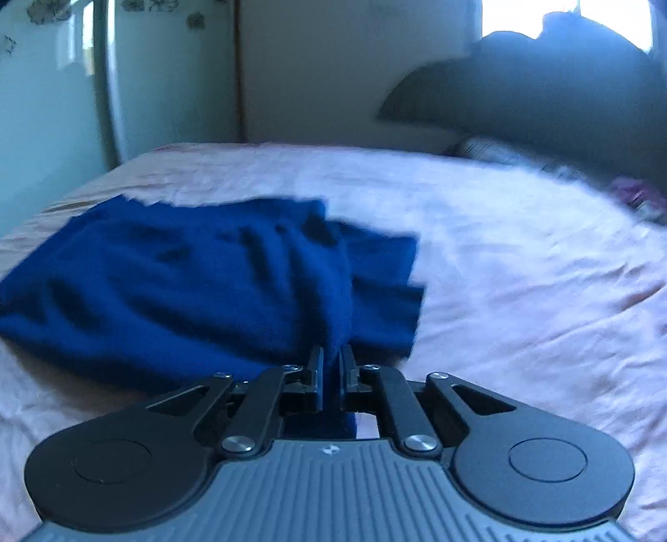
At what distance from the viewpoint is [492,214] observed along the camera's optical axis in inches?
15.36

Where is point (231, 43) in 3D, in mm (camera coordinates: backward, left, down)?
(-1219, 520, -1230)

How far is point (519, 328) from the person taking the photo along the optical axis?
214 millimetres

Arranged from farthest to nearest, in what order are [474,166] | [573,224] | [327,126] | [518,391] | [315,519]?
[327,126], [474,166], [573,224], [518,391], [315,519]

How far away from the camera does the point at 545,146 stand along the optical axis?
1086 mm

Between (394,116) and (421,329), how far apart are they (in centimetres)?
134.6

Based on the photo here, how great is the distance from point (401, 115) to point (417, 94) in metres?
0.129

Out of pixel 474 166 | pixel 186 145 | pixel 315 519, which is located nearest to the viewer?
pixel 315 519

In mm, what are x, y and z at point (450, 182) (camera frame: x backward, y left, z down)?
(-497, -205, -170)

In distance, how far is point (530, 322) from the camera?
0.717 ft

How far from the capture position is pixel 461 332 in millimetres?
213

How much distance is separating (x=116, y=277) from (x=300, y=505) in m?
0.236

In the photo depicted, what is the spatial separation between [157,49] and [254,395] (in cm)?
139.3

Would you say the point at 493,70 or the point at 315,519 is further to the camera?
the point at 493,70

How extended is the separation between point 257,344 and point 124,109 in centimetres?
117.1

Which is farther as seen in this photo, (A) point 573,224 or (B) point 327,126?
(B) point 327,126

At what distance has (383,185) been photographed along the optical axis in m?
0.472

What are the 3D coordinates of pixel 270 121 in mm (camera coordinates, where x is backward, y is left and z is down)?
(-1480, 326, -841)

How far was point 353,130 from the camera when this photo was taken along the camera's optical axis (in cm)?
138.6

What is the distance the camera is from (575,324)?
21.1cm

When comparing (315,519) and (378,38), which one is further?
(378,38)

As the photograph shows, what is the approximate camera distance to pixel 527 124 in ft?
3.508

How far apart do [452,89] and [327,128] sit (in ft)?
2.090
